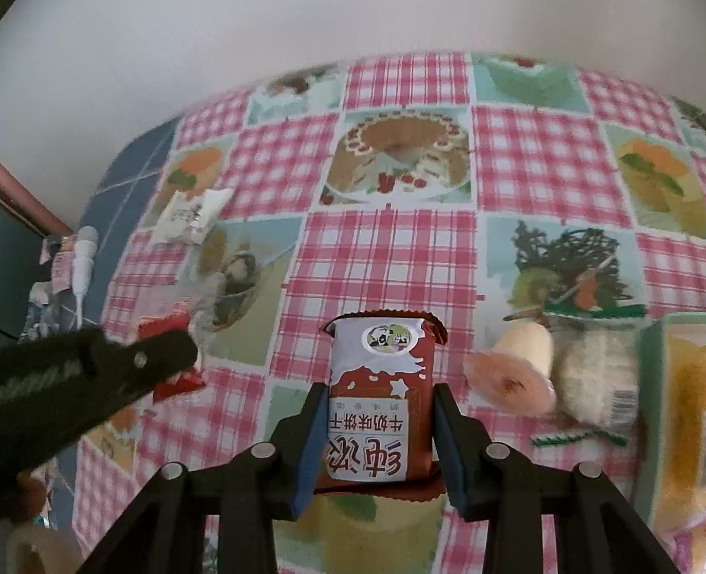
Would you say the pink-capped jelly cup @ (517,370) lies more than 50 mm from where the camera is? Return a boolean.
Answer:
True
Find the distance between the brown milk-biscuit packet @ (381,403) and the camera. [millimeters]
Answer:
95 mm
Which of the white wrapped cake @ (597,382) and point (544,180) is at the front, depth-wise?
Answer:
The white wrapped cake @ (597,382)
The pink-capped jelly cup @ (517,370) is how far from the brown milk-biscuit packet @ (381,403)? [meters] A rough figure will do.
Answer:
0.07 m
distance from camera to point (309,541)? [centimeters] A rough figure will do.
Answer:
14 cm
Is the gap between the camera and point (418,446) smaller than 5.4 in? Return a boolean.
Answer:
True
